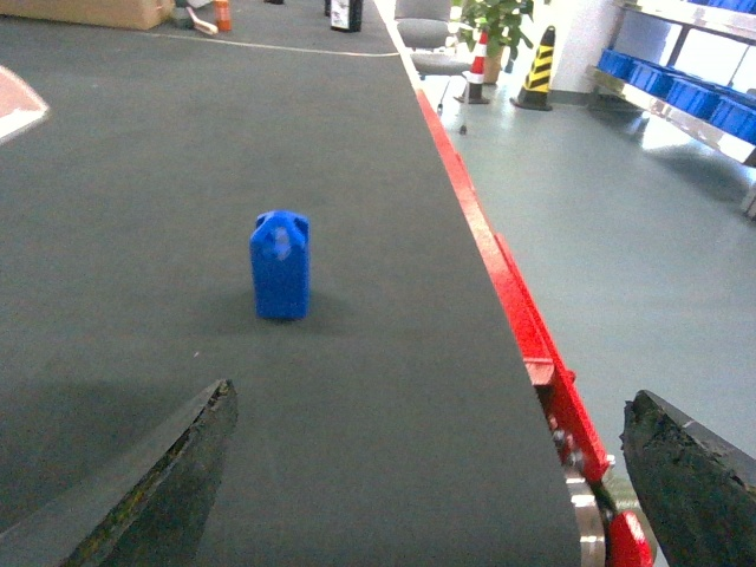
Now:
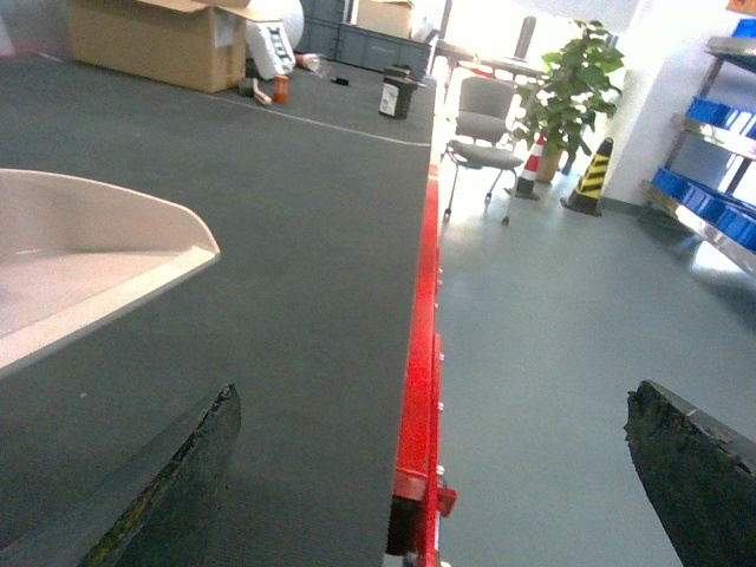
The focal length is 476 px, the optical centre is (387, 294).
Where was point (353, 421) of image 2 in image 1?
[465, 326]
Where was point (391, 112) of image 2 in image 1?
[345, 25]
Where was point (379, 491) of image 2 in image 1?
[520, 382]
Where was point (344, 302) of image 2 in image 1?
[397, 220]
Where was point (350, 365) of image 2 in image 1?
[435, 276]
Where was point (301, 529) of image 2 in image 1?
[470, 429]
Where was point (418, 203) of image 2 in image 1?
[417, 113]
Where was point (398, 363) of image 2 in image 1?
[477, 266]
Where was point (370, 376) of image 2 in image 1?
[458, 283]
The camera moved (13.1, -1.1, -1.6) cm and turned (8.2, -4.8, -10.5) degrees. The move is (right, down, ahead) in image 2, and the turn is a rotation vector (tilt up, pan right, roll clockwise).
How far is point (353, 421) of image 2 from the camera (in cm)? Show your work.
In image 1: (465, 326)
Lens distortion: small
Without the rotation = (465, 326) rotated by (-8.2, 4.8, 10.5) degrees = (495, 415)
Disparity in x = 495 - 353 = 142 px
Pixels from centre = 495 - 387 = 108 px
Depth = (focal length × move right - pixels from centre × move ahead) / disparity = (476 × 13.1 - 108 × (-1.6)) / 142 = (6235.6 - (-172.8)) / 142 = 6408.4 / 142 = 45.1 cm
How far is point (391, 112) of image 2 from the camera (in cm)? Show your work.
In image 1: (345, 25)
Lens distortion: small
Without the rotation = (345, 25) rotated by (-8.2, 4.8, 10.5) degrees = (427, 109)
Disparity in x = 427 - 391 = 36 px
Pixels from centre = 427 - 387 = 40 px
Depth = (focal length × move right - pixels from centre × move ahead) / disparity = (476 × 13.1 - 40 × (-1.6)) / 36 = (6235.6 - (-64)) / 36 = 6299.6 / 36 = 175.0 cm
